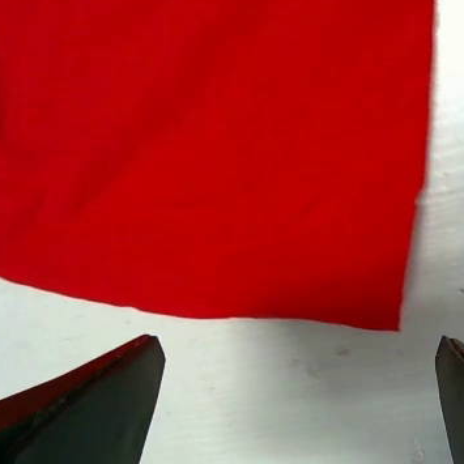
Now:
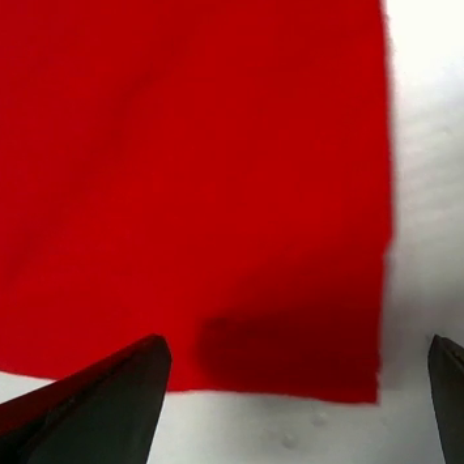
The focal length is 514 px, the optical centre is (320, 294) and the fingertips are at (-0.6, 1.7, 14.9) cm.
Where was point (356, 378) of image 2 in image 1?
[381, 310]
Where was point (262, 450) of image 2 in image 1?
[286, 377]
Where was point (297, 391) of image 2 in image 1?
[325, 321]
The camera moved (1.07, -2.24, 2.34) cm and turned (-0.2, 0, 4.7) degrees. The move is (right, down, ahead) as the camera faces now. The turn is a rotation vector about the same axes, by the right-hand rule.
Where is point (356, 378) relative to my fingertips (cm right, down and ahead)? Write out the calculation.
Same point in image 1: (381, 310)
Lens distortion: small
Corrected for the turn = (381, 310) rotated by (0.2, 0, -4.7) degrees = (382, 303)
Shift in y = 303 - 378 = -75 px
Pixels from centre = 303 - 294 = 9 px
Depth = (focal length * move down - pixels from centre * move ahead) / shift = (514 * (-2.24) - 9 * 2.34) / (-75) = (-1151.36 - 21.06) / (-75) = -1172.42 / (-75) = 15.6 cm
Right of the camera = (x - centre x) * depth / focal length = (356 - 320) * 15.6 / 514 = 1.1 cm
Down from the camera = (y - centre y) * depth / focal length = (378 - 294) * 15.6 / 514 = 2.5 cm
From the fingertips = (right, down, depth) - fingertips = (1.1, 2.5, 15.6) - (-0.6, 1.7, 14.9) = (1.7, 0.8, 0.7) cm
Between the fingers? maybe
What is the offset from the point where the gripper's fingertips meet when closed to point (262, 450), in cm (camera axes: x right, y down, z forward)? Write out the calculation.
Same point in image 1: (286, 377)
Lens distortion: small
Corrected for the turn = (286, 377) rotated by (0.2, 0, -4.7) degrees = (293, 378)
Shift in y = 378 - 450 = -72 px
Pixels from centre = 378 - 294 = 84 px
Depth = (focal length * move down - pixels from centre * move ahead) / shift = (514 * (-2.24) - 84 * 2.34) / (-72) = (-1151.36 - 196.56) / (-72) = -1347.92 / (-72) = 18.7 cm
Right of the camera = (x - centre x) * depth / focal length = (262 - 320) * 18.7 / 514 = -2.1 cm
Down from the camera = (y - centre y) * depth / focal length = (450 - 294) * 18.7 / 514 = 5.7 cm
From the fingertips = (right, down, depth) - fingertips = (-2.1, 5.7, 18.7) - (-0.6, 1.7, 14.9) = (-1.5, 4.0, 3.8) cm
Between the fingers? no
